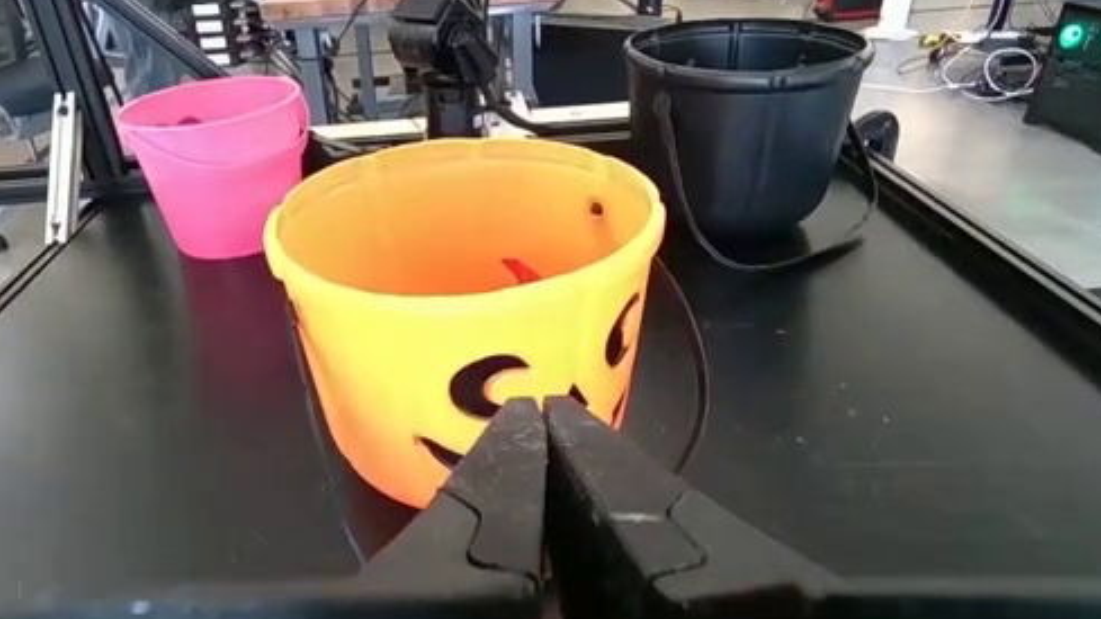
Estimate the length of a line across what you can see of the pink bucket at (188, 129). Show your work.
Actual size: about 13.9 cm
Opposite edges: (122, 135), (307, 112)
Apparent size = sqrt((307 - 122)^2 + (135 - 112)^2) = 186 px
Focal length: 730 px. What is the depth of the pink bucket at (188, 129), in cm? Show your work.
Distance from the camera = focal length * actual size / apparent size = 730 * 13.9 / 186 = 54.6 cm
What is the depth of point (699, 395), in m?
0.410
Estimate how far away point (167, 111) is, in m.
0.634
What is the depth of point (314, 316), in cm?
29.1
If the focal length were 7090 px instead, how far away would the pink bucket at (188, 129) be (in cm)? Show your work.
Distance from the camera = focal length * actual size / apparent size = 7090 * 13.9 / 186 = 529.8 cm
